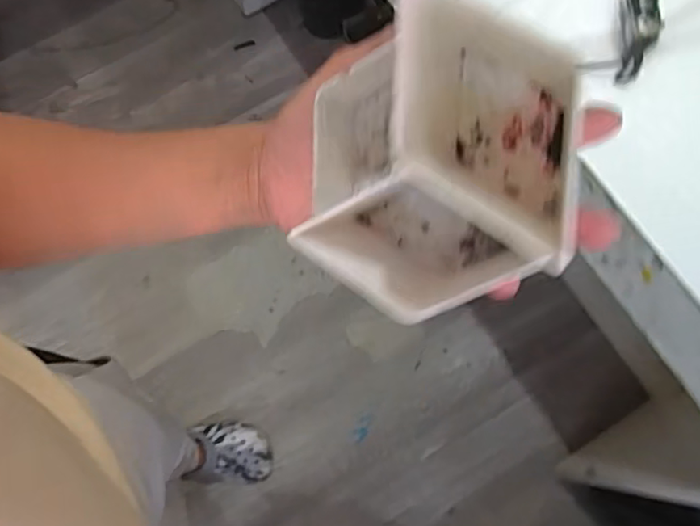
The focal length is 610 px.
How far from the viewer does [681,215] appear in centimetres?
84.7

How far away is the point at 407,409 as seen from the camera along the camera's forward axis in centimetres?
135.0

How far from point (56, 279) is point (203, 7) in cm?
81.3

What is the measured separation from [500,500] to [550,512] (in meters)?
0.098

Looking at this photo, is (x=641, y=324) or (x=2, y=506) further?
(x=641, y=324)

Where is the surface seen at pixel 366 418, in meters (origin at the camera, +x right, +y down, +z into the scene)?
(0.031, 0.332, 1.347)

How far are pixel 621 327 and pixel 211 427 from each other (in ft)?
2.896

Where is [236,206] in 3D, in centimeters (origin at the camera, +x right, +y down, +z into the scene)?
(-6.8, -3.3, 35.5)

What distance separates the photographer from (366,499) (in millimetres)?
1293

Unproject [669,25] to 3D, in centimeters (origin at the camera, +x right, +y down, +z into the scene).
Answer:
(34.8, -26.2, 69.5)

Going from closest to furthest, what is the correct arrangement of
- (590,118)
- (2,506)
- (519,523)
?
(2,506)
(590,118)
(519,523)

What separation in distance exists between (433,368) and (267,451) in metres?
0.395

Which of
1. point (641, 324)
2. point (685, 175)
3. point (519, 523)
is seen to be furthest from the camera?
point (519, 523)

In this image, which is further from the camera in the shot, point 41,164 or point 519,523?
point 519,523

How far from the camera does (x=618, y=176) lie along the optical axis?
2.864 feet

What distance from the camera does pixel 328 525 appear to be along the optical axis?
4.187ft

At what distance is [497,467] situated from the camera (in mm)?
1320

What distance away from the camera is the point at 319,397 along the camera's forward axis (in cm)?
135.7

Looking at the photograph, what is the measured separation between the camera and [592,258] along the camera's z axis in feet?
2.389

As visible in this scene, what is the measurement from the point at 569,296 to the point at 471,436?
0.371m

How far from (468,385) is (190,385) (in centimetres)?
60.4

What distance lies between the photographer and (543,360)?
4.557 feet
